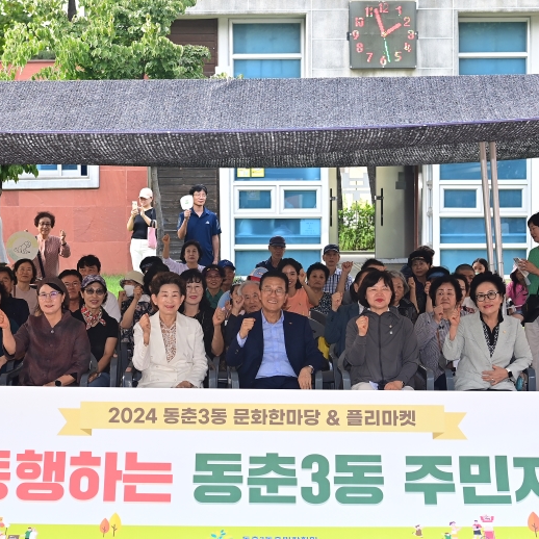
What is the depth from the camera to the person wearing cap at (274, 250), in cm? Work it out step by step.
Edges: (282, 236), (265, 268)
Physical size across the view ≈ 34.1 cm
Size in the image = √((282 - 265)² + (268 - 236)²) = 36 px
Focal length ≈ 1010 px
Distance = focal length · physical size / size in the image = 1010 · 34.1 / 36 = 956.7 cm
